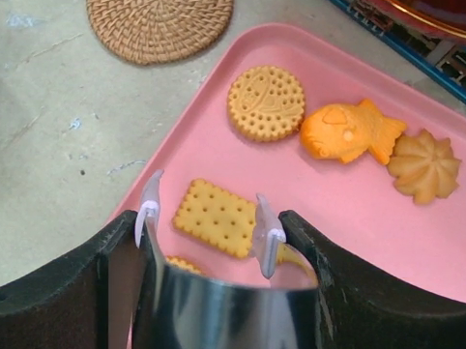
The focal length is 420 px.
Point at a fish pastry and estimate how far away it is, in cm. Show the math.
Pixel: (346, 130)
Edges: (301, 128), (401, 133)
Size in pixels = √((401 − 301)² + (133 − 128)²) = 100 px
Real size ≈ 6.1 cm
Depth = focal length × real size / size in pixels = 420 × 6.1 / 100 = 25.6 cm
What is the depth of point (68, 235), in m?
0.249
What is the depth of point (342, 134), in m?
0.241
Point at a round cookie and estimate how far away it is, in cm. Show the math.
Pixel: (267, 97)
Edges: (228, 103), (305, 103)
Size in pixels = 305 − 228 = 77 px
Real size ≈ 4.6 cm
Depth = focal length × real size / size in pixels = 420 × 4.6 / 77 = 25.1 cm
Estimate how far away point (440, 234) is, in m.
0.242
